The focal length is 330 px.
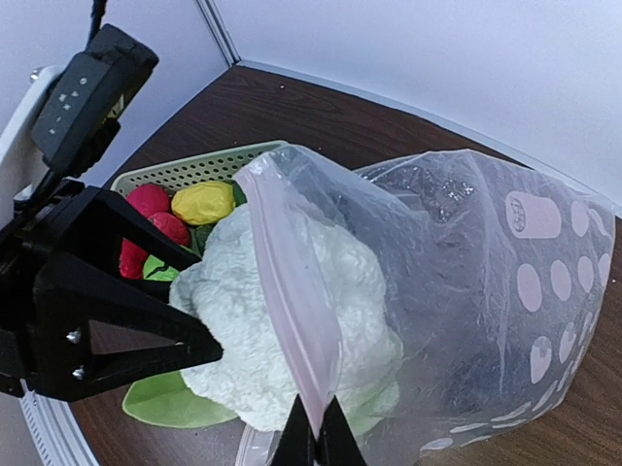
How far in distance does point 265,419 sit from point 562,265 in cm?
35.4

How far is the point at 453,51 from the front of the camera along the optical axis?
0.375m

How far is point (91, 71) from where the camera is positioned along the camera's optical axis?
77 mm

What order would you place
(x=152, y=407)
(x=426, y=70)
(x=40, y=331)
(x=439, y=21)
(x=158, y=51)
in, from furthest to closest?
(x=158, y=51) → (x=426, y=70) → (x=439, y=21) → (x=152, y=407) → (x=40, y=331)

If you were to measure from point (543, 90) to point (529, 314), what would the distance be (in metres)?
0.272

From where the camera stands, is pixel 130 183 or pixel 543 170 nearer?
pixel 543 170

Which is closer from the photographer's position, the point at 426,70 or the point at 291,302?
the point at 291,302

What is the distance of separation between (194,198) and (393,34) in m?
0.370

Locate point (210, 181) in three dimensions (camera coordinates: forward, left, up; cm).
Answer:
(44.4, 14.8, 7.1)

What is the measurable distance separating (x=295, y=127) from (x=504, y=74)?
333 mm

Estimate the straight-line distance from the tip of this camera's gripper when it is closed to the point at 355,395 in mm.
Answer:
25

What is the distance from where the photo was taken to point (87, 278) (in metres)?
0.094

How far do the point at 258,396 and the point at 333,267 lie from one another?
63 millimetres

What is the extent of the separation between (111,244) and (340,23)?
48.9cm

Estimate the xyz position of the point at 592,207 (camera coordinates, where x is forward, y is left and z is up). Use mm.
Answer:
(335, -372, 33)

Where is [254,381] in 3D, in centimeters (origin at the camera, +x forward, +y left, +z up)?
(12.1, 2.5, -6.0)

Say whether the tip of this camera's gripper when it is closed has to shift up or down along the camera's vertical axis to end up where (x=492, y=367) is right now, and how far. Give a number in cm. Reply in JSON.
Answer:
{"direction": "down", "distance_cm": 7.5}

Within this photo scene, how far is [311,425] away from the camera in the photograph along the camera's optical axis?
7.3cm

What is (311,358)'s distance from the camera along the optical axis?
87mm

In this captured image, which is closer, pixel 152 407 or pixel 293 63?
pixel 152 407

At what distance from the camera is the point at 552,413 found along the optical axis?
0.794ft

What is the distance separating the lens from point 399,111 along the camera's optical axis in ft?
1.621

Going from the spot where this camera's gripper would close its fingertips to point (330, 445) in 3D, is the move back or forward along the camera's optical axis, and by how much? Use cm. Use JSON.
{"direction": "back", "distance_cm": 2.8}

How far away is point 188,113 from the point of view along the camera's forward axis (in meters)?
0.641

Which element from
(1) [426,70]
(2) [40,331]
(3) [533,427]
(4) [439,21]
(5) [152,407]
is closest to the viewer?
(2) [40,331]

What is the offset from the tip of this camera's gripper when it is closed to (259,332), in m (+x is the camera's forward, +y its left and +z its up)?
(0.024, 0.022, 0.018)

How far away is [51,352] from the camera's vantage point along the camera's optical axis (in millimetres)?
88
